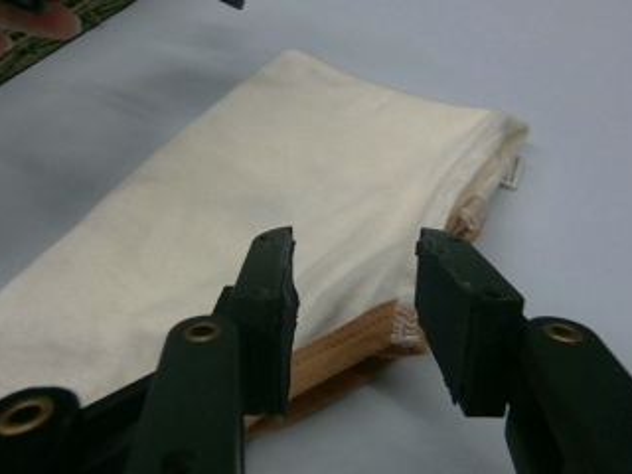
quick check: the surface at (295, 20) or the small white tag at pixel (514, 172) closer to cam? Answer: Of the surface at (295, 20) and the small white tag at pixel (514, 172), the shallower in depth is the small white tag at pixel (514, 172).
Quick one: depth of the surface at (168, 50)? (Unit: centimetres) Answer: The depth of the surface at (168, 50) is 27.6 centimetres.
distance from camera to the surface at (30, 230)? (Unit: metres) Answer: The distance from the camera to the surface at (30, 230) is 0.201 metres.
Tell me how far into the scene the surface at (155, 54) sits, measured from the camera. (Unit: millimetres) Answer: The z-distance from the camera to the surface at (155, 54) is 275 millimetres.
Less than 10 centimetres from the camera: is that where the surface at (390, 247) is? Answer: No
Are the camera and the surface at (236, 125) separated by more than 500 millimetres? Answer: No
